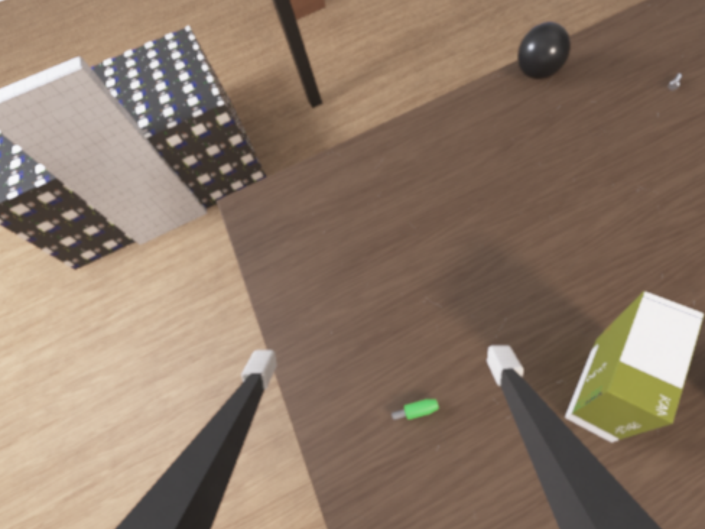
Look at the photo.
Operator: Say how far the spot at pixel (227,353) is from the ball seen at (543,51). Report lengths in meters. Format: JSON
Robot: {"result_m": 1.037}
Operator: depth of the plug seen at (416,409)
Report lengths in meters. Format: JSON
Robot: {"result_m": 0.269}
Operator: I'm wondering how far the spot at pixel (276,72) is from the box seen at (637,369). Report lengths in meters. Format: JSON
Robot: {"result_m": 2.011}
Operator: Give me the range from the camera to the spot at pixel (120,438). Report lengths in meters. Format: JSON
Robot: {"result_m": 1.041}
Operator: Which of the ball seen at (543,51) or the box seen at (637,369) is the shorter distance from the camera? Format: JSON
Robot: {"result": "box"}
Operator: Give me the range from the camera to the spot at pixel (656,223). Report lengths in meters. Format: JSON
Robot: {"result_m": 0.314}
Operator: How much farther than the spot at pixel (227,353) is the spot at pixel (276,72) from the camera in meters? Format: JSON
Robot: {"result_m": 0.760}
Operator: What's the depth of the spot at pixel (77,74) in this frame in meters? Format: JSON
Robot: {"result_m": 0.990}
